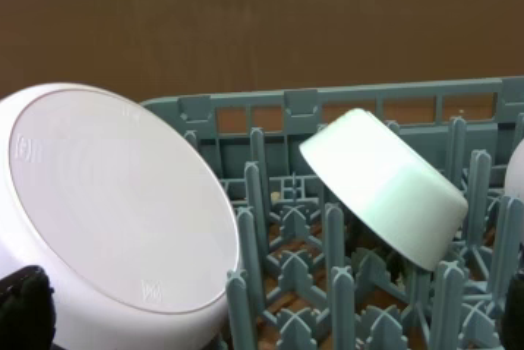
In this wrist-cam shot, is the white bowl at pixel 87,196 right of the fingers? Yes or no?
no
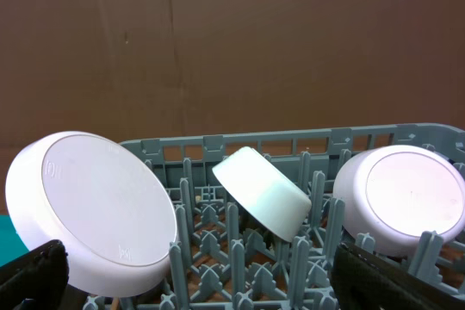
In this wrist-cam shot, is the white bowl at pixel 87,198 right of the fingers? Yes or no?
no
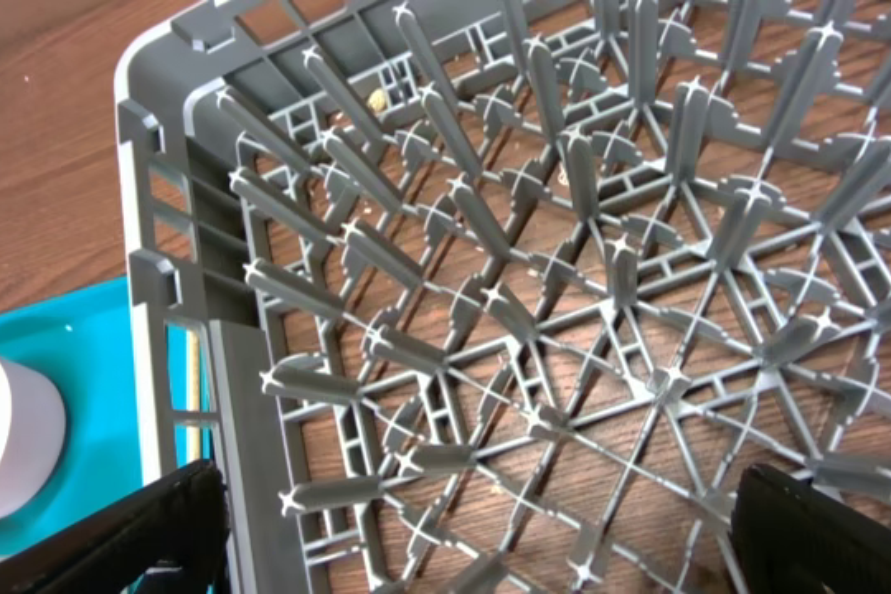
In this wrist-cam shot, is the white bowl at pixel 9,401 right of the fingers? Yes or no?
no
